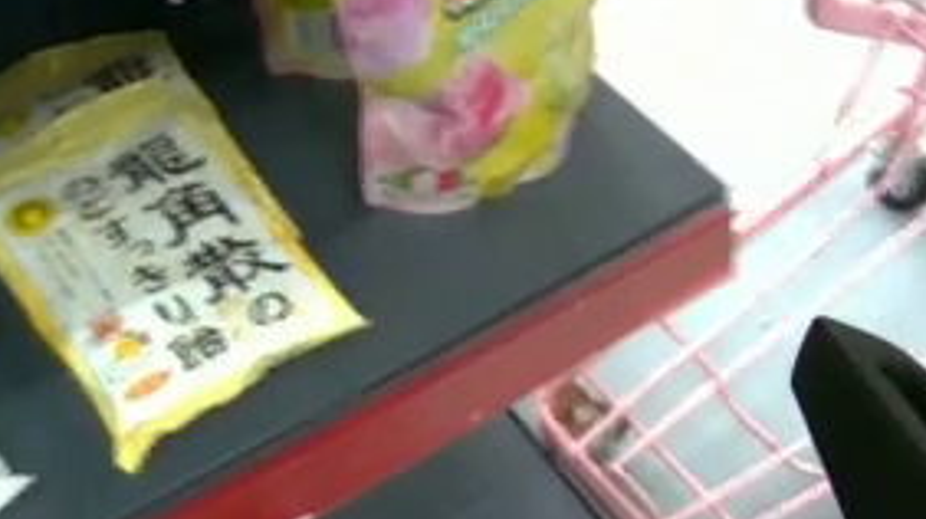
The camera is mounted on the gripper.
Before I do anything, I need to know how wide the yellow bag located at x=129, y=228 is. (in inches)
roughly 5.3 in
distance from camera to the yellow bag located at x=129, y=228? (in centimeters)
roughly 52.3 cm
